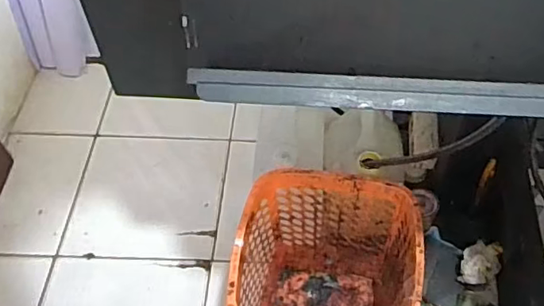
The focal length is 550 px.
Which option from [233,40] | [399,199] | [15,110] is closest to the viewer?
[233,40]

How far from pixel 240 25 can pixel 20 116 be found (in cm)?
110.3

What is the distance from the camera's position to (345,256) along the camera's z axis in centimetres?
104.1

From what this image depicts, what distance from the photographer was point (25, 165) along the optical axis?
1.310m

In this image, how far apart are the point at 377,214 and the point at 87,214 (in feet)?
2.105

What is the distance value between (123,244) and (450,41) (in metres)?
0.873

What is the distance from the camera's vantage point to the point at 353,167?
90.2 cm

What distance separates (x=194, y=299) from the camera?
1.065 metres

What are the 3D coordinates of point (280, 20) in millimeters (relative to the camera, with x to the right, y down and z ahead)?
(9, -115, 482)

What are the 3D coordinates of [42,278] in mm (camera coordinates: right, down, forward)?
(-443, 246, 1110)

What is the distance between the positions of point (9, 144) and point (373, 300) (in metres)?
0.912

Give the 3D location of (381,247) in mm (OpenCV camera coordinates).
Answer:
(199, 170, 970)

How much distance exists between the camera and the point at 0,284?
1112 millimetres

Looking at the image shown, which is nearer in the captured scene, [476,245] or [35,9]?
[476,245]

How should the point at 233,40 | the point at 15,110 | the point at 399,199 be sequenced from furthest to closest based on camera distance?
the point at 15,110, the point at 399,199, the point at 233,40

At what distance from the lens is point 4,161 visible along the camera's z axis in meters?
1.280

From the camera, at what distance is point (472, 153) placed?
0.822 meters

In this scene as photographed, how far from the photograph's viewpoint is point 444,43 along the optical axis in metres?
0.467

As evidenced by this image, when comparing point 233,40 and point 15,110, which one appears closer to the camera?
point 233,40

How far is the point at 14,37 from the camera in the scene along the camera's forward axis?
1395 mm

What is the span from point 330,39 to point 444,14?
0.100 meters

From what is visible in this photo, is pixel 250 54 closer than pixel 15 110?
Yes

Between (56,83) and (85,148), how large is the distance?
10.54 inches
